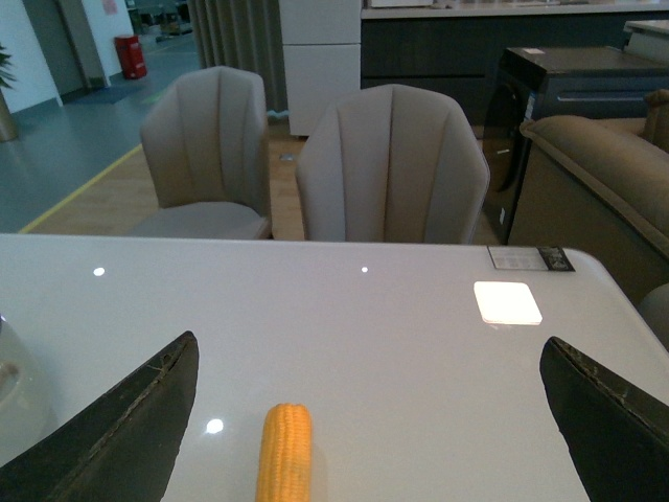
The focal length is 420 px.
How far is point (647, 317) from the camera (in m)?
0.66
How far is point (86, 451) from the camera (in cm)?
6.4
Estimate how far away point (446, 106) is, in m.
1.00
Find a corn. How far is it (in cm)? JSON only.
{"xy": [284, 473], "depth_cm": 36.9}
